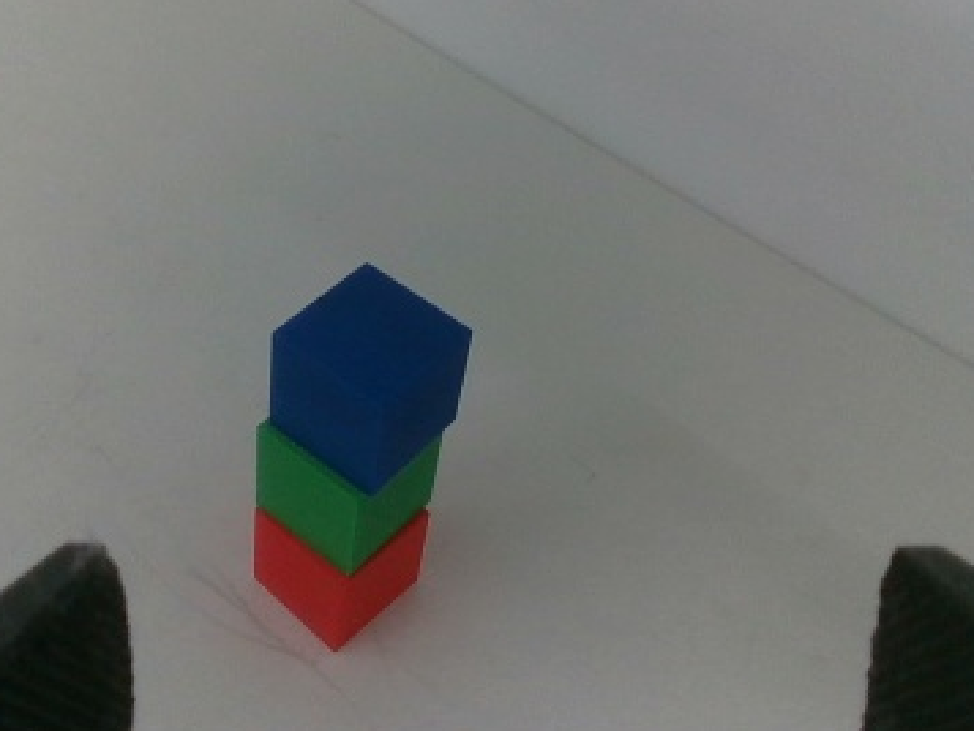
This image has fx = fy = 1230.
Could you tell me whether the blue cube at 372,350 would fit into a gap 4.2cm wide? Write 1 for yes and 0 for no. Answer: 0
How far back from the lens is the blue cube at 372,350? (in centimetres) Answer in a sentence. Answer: The estimated depth of the blue cube at 372,350 from the camera is 41.3cm.
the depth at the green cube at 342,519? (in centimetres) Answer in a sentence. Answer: Relative to the camera, the green cube at 342,519 sits at a depth of 44.9cm.
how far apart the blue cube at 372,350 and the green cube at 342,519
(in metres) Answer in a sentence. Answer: The estimated distance from the green cube at 342,519 to the blue cube at 372,350 is 0.073m.
